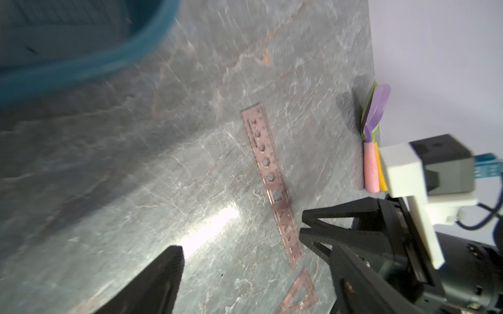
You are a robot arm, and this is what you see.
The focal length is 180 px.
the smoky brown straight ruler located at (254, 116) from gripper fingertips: 126 millimetres
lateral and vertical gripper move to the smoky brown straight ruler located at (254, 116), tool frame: right: 1 millimetre, then up: 39 millimetres
